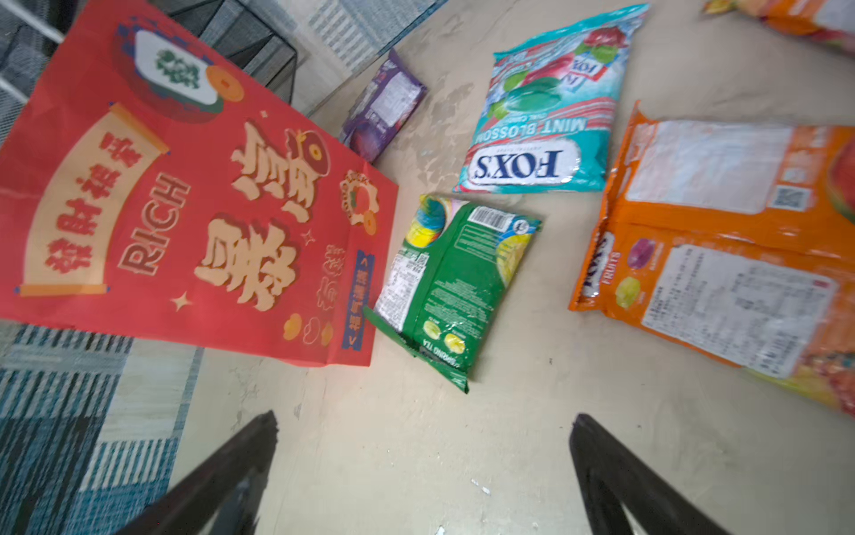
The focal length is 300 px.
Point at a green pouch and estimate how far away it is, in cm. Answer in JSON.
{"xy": [453, 286], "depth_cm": 25.1}
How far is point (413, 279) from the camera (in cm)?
28.2
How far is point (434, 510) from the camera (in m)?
0.236
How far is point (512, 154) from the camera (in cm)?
25.5
